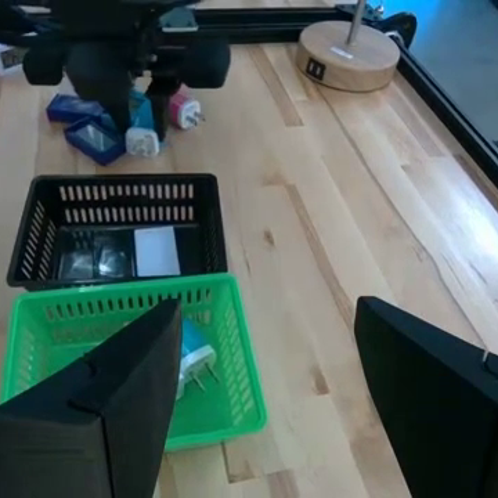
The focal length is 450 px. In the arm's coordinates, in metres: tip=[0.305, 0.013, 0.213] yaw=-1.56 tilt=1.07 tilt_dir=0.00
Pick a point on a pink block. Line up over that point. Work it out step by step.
Pink block: pixel (187, 114)
Where the gripper would land: below the image
Offset right in the image: about -0.063 m
Offset up in the image: about 0.388 m
Image right, in the arm's axes = (cos(yaw), sin(yaw)) = (cos(-1.56), sin(-1.56)) = (0.011, -1.000)
Image up, in the arm's axes = (-sin(yaw), cos(yaw)) = (1.000, 0.011)
Move = offset right * image right + offset up * image up = -0.063 * (0.011, -1.000) + 0.388 * (1.000, 0.011) = (0.387, 0.067) m
Target = tip + move = (0.305, 0.013) + (0.387, 0.067) = (0.692, 0.080) m
Length of the move = sqrt(0.387^2 + 0.067^2) = 0.393 m
Already lined up (within 0.02 m)? 0.393 >= 0.02, so no
